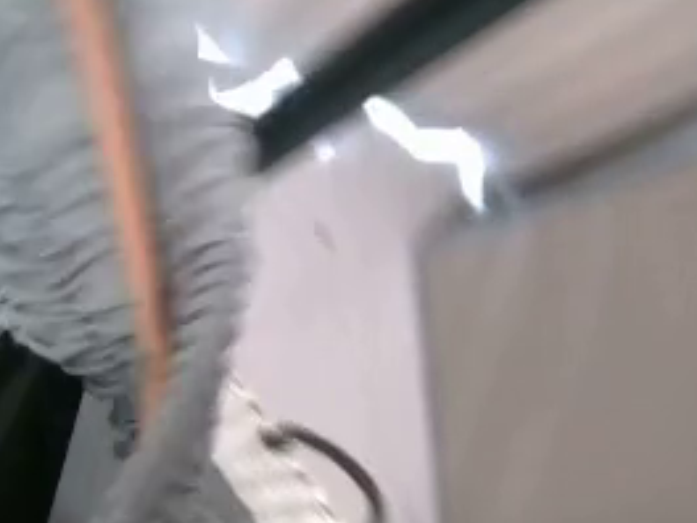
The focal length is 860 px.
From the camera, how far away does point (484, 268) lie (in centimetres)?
153.2

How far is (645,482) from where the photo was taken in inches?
48.08

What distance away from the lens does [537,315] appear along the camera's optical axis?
1.426m

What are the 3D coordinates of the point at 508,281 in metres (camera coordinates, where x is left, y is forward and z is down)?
(-0.276, 1.484, 0.034)

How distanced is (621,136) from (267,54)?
0.652 m

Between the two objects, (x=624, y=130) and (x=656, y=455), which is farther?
(x=624, y=130)

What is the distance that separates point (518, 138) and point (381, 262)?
0.363 meters

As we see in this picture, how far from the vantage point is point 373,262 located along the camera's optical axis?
1589mm

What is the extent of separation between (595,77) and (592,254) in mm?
311

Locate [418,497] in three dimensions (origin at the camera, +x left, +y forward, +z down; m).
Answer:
(-0.122, 1.470, 0.413)

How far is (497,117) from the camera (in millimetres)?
1614

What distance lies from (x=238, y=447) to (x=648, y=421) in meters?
0.693

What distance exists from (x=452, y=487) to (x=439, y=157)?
67.4 centimetres

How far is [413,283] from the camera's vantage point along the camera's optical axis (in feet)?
5.364

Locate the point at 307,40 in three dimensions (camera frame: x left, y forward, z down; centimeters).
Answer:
(6.4, 134.0, -33.7)

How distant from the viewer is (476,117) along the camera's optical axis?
1619 millimetres

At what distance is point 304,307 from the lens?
1.454 meters

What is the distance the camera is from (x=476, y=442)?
1456 mm

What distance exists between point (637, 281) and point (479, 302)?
303 millimetres
